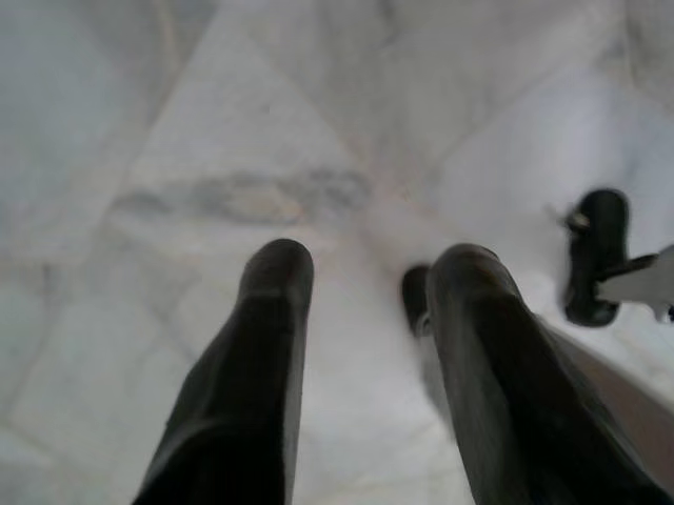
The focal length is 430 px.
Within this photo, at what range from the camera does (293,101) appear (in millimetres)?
611

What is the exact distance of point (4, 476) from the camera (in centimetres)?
73.6

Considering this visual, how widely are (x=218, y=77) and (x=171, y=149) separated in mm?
127

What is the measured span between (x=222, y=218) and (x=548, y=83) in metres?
0.50

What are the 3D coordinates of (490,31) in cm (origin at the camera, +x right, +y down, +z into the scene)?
(20.5, -30.7, 58.6)

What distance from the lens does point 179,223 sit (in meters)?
0.64

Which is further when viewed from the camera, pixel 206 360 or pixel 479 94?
pixel 479 94

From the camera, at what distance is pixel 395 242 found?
0.62m

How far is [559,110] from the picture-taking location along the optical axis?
594 millimetres

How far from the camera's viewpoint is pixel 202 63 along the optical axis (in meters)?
0.61

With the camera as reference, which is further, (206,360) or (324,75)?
(324,75)

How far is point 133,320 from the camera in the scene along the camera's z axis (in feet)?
2.17

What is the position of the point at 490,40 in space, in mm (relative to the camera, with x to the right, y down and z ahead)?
(205, -294, 588)

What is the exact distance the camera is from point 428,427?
0.65m

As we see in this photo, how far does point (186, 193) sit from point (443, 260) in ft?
1.96

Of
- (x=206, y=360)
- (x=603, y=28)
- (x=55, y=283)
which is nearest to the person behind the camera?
(x=206, y=360)

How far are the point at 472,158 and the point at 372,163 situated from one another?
14.2 centimetres

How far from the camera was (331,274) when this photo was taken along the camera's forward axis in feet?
2.08

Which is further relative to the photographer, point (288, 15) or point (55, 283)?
point (55, 283)

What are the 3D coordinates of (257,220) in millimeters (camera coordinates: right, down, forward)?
(-124, -48, 632)

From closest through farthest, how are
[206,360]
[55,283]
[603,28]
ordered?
[206,360]
[603,28]
[55,283]

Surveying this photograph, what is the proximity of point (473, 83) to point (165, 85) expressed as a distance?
17.38 inches

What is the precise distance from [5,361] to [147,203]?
14.14 inches
